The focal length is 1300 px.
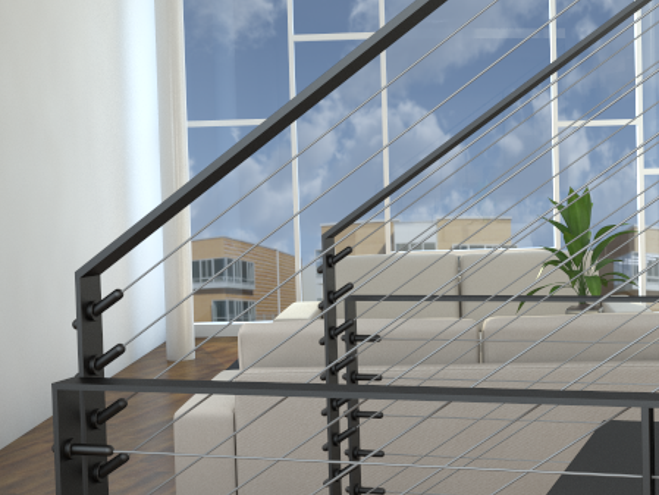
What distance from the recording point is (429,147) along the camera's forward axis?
25.4ft

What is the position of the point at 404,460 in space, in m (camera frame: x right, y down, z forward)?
(0.19, 0.54, 3.32)

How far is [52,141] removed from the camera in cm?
543

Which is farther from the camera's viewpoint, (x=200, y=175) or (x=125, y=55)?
(x=125, y=55)

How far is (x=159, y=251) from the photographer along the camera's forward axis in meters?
7.58

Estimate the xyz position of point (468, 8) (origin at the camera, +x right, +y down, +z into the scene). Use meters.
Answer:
(0.83, -1.42, 7.69)

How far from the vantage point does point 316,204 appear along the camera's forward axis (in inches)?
308

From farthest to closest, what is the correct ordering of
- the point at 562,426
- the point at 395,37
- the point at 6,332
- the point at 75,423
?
the point at 6,332
the point at 562,426
the point at 75,423
the point at 395,37

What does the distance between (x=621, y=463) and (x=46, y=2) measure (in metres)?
4.03

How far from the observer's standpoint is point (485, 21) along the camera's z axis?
7689 millimetres

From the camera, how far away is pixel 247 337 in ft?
11.2

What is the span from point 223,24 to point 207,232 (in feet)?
4.11

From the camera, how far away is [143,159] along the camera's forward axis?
23.6 feet

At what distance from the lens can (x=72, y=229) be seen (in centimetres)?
572

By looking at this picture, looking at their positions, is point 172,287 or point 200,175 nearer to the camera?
point 200,175

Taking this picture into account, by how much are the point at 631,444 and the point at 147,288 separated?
5360mm

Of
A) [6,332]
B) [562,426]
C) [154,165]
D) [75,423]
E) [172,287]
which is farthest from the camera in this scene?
[154,165]

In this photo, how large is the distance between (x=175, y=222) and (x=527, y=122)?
226cm

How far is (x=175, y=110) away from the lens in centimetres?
678

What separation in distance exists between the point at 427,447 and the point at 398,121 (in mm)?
4617

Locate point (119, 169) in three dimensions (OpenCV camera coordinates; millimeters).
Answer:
(-1067, -396, 6637)

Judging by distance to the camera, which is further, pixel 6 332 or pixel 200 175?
pixel 6 332

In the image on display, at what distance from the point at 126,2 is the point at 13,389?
8.99 feet
